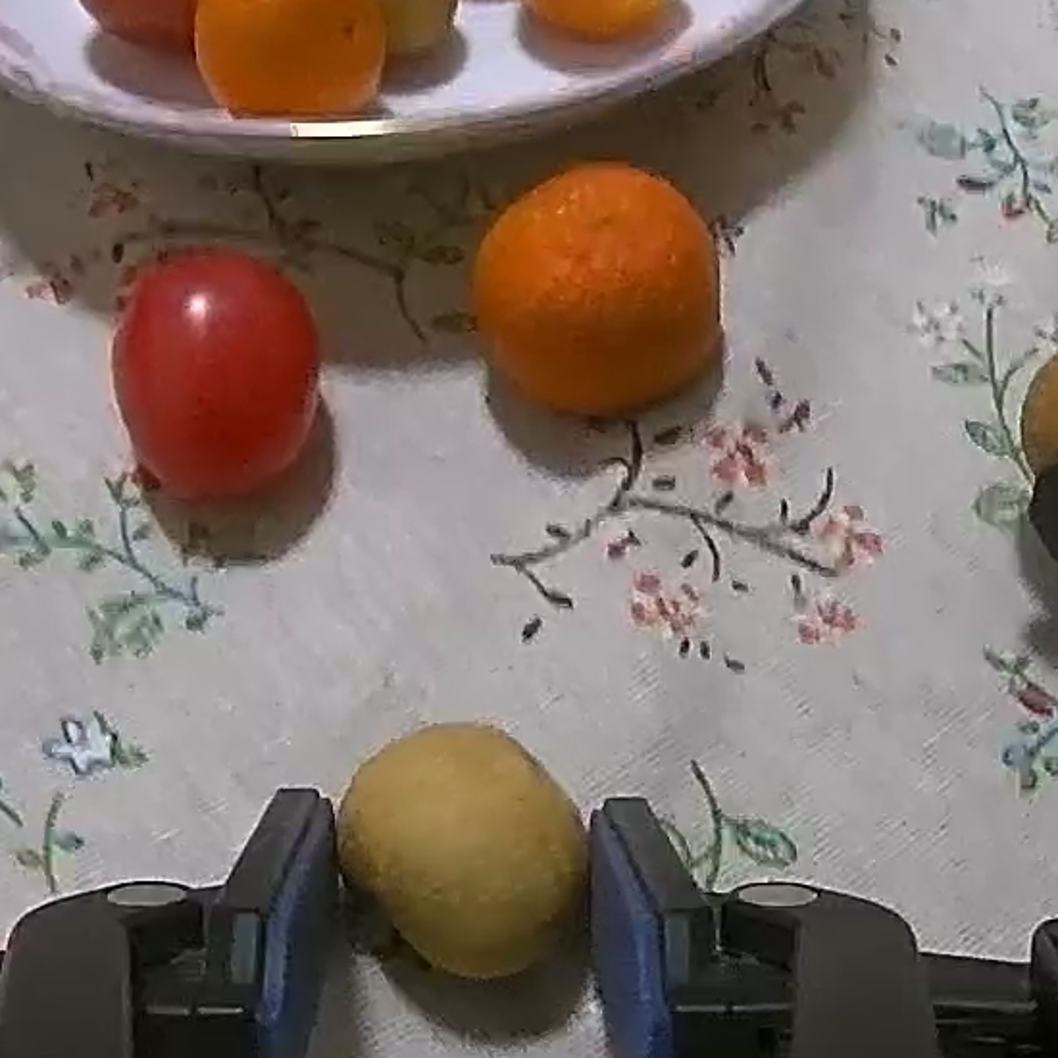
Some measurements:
Q1. Judging by true size rather than image size, which is smaller: the orange seen at (595, 289) or the tan fruit seen at (454, 847)?
A1. tan fruit

Q2. In the picture, would the tan fruit seen at (454, 847) be moved right or left to get to the red tomato seen at (214, 377)?
A2. left

Q3. Based on the image, is the red tomato seen at (214, 377) less than 6 cm across?
A3. Yes.

Q4. In the photo, is the red tomato seen at (214, 377) right or left of the orange seen at (595, 289)?
A4. left

Q5. I need the image direction: is the tan fruit seen at (454, 847) up or down from the red tomato seen at (214, 377) in this shot?
A5. down

Q6. On the screen, to get to the tan fruit seen at (454, 847), which vertical direction does the orange seen at (595, 289) need to take?
A6. down

